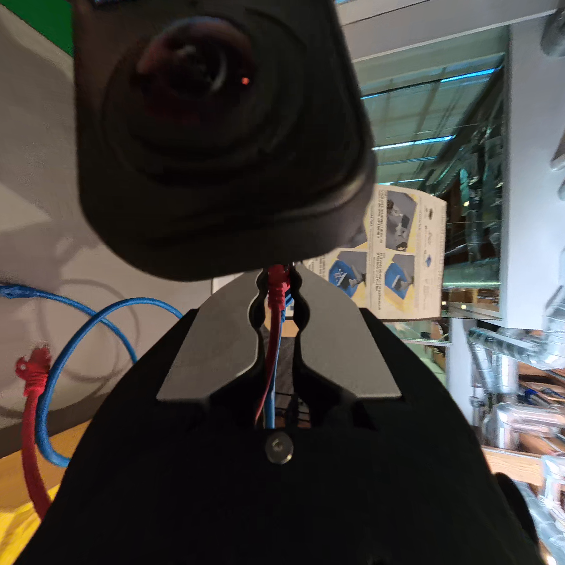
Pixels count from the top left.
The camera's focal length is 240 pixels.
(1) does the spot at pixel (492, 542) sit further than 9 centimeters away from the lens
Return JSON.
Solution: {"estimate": false}
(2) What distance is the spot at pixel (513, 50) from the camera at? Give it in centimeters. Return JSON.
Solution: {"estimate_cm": 227.5}
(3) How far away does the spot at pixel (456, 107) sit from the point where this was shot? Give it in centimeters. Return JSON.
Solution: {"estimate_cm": 390.9}
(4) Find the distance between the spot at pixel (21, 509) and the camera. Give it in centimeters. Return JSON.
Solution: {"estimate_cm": 15.2}
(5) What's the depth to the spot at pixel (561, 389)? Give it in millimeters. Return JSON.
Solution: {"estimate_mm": 2806}
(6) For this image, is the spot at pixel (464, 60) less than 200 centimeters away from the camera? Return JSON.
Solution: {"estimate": false}
